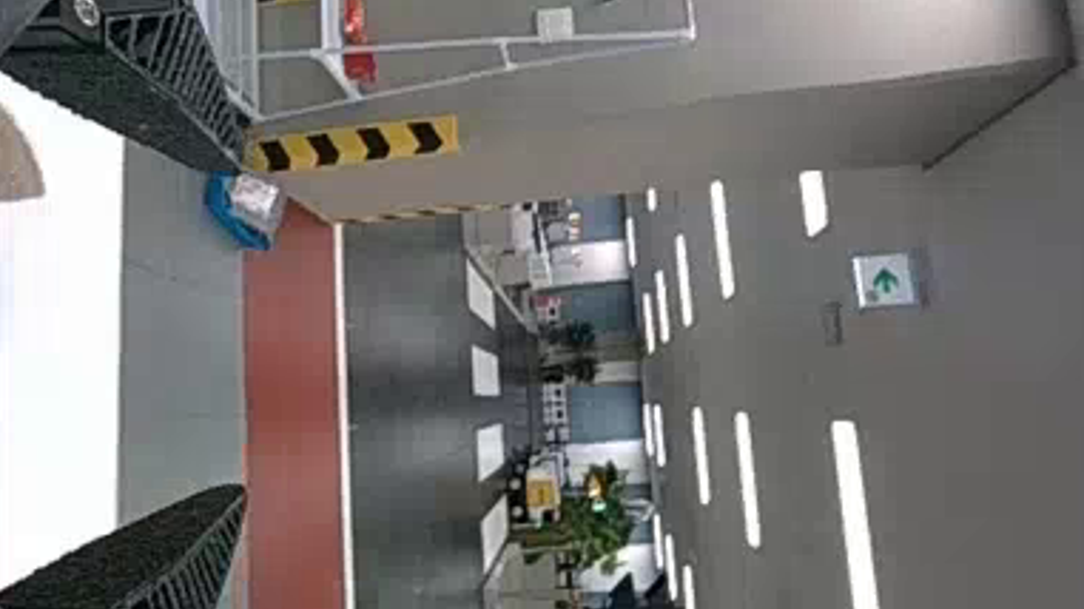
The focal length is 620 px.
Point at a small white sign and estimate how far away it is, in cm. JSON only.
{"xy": [886, 274], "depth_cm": 271.4}
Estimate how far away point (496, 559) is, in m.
7.139
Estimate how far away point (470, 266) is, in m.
7.232
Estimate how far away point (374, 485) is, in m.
3.385
